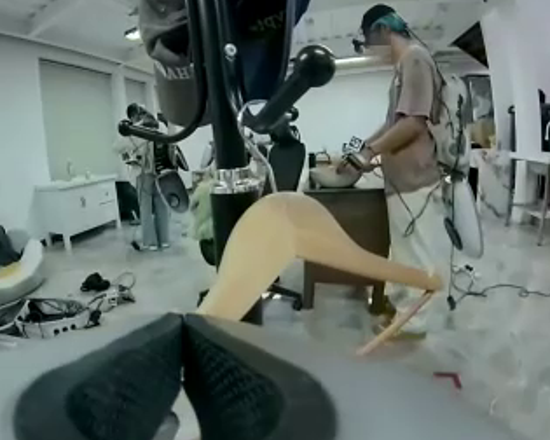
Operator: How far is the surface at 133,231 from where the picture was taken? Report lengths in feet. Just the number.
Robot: 10.7
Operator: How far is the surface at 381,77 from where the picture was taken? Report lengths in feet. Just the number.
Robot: 14.4
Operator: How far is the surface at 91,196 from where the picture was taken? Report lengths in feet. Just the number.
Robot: 9.0
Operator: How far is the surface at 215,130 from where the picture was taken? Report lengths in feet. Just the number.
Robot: 0.8
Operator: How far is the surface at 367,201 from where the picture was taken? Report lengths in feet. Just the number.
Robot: 4.8
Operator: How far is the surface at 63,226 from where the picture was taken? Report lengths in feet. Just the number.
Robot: 7.8
